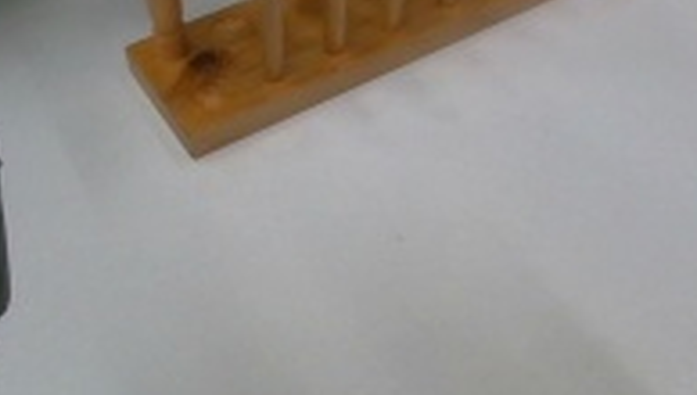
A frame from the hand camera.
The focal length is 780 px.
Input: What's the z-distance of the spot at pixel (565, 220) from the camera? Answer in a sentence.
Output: The depth of the spot at pixel (565, 220) is 29.0 centimetres.
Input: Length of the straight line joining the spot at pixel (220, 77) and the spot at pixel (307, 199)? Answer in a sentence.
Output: The spot at pixel (220, 77) and the spot at pixel (307, 199) sit about 6.8 centimetres from each other.
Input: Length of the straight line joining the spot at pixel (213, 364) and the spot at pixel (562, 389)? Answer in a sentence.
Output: The real-world distance between the spot at pixel (213, 364) and the spot at pixel (562, 389) is approximately 10.8 centimetres.
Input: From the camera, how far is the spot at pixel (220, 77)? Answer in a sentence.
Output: The spot at pixel (220, 77) is at a depth of 32.2 centimetres.
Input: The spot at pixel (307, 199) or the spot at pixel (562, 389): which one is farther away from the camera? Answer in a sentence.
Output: Given the spot at pixel (307, 199) and the spot at pixel (562, 389), the farther one from the lens is the spot at pixel (307, 199).
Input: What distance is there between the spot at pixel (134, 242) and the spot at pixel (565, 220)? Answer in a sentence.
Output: In the real scene, the spot at pixel (134, 242) and the spot at pixel (565, 220) are separated by 15.7 centimetres, point to point.
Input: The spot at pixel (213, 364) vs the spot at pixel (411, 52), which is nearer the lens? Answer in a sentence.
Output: Between the spot at pixel (213, 364) and the spot at pixel (411, 52), the lens is nearest to the spot at pixel (213, 364).
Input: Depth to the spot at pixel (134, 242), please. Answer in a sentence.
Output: The distance between the lens and the spot at pixel (134, 242) is 28.5 centimetres.
